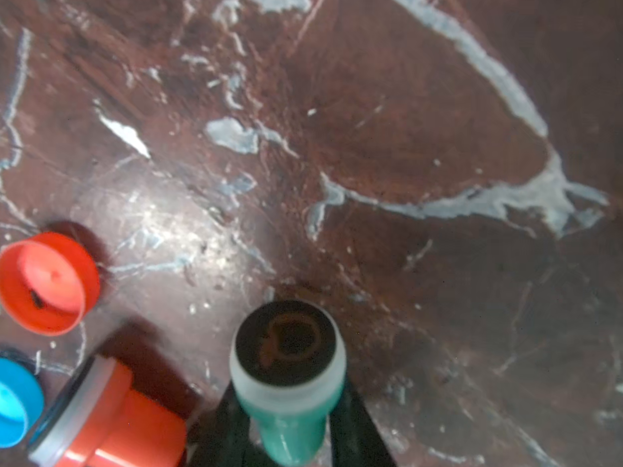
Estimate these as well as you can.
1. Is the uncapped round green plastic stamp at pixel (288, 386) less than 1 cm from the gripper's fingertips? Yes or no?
No.
